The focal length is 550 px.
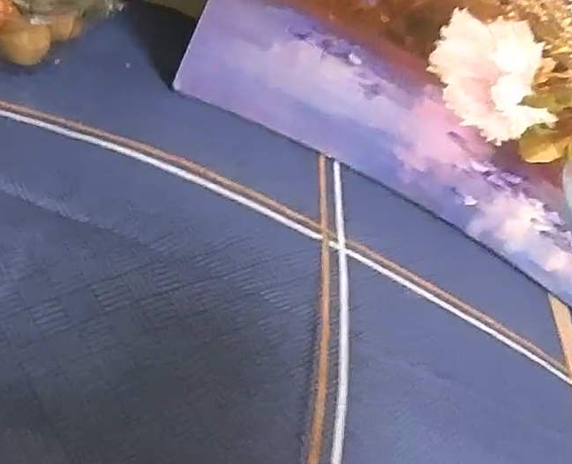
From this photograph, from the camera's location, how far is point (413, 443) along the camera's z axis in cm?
21.6

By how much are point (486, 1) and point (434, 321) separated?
0.175 m

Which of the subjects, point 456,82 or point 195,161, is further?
point 456,82

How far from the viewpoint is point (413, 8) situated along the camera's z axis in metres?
0.267

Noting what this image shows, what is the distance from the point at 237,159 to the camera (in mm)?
271

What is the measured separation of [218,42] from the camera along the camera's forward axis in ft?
0.900

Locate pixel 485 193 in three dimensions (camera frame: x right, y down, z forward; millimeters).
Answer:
(126, -31, 331)

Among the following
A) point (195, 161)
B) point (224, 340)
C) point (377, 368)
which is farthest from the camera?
point (195, 161)

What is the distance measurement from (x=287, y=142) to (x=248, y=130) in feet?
0.078

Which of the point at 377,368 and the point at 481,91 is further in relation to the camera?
the point at 481,91

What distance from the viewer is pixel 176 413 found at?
171mm

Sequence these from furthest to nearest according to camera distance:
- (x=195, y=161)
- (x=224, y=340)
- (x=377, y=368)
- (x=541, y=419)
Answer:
(x=541, y=419)
(x=195, y=161)
(x=377, y=368)
(x=224, y=340)

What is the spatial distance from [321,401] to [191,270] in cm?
7.2

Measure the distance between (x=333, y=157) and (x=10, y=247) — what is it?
19.2cm

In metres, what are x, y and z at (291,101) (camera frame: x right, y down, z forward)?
(0.006, -0.072, 0.295)

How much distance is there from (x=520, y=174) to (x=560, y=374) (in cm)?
12.6

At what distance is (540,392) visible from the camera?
0.291 m

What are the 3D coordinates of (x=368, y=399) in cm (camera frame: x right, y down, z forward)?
(3.6, 6.7, 21.7)

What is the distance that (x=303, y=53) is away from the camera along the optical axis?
28.1 cm

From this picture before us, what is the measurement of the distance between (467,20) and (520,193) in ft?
0.378

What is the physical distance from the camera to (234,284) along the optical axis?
21.7 centimetres

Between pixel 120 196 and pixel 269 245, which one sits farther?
pixel 269 245

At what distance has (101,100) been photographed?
0.255 m
